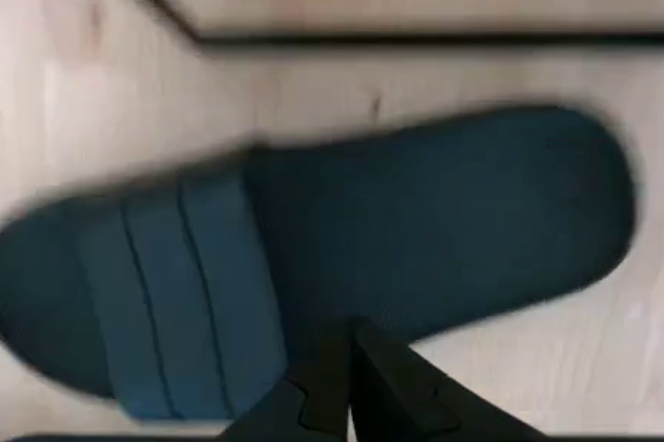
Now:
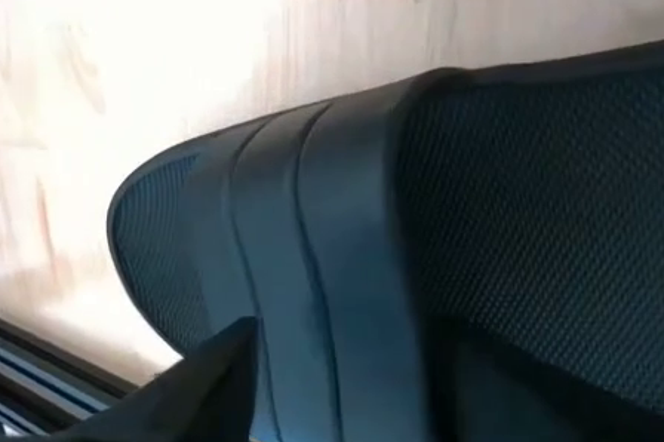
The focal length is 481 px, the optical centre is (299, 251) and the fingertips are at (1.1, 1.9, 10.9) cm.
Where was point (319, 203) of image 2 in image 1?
[201, 217]
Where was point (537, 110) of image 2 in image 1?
[316, 162]
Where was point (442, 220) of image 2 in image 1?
[274, 220]
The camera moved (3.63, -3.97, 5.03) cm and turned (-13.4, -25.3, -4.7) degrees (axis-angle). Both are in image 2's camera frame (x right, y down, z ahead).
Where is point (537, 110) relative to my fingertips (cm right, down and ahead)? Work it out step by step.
Match in image 1: (316, 162)
Lens distortion: small
Corrected for the turn = (316, 162) rotated by (13.4, 25.3, 4.7) degrees = (575, 27)
Disparity in y = 27 − 110 = -83 px
Pixels from centre = 27 − 251 = -224 px
Depth = (focal length × move down − pixels from centre × move ahead) / disparity = (481 × (-3.97) − (-224) × 5.03) / (-83) = (-1909.57 − (-1126.72)) / (-83) = -782.85 / (-83) = 9.4 cm
Right of the camera = (x − centre x) × depth / focal length = (537 − 299) × 9.4 / 481 = 4.7 cm
Down from the camera = (y − centre y) × depth / focal length = (110 − 251) × 9.4 / 481 = -2.8 cm
From the fingertips = (right, down, depth) − fingertips = (4.7, -2.8, 9.4) − (1.1, 1.9, 10.9) = (3.6, -4.7, -1.5) cm
Between the fingers? no
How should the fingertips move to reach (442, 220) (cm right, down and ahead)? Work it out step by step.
Match in image 1: (274, 220)
Lens distortion: small
Corrected for the turn = (274, 220) rotated by (13.4, 25.3, 4.7) degrees = (510, 101)
Disparity in y = 101 − 220 = -119 px
Pixels from centre = 101 − 251 = -150 px
Depth = (focal length × move down − pixels from centre × move ahead) / disparity = (481 × (-3.97) − (-150) × 5.03) / (-119) = (-1909.57 − (-754.5)) / (-119) = -1155.07 / (-119) = 9.7 cm
Right of the camera = (x − centre x) × depth / focal length = (442 − 299) × 9.7 / 481 = 2.9 cm
Down from the camera = (y − centre y) × depth / focal length = (220 − 251) × 9.7 / 481 = -0.6 cm
From the fingertips = (right, down, depth) − fingertips = (2.9, -0.6, 9.7) − (1.1, 1.9, 10.9) = (1.8, -2.5, -1.2) cm
Between the fingers? no
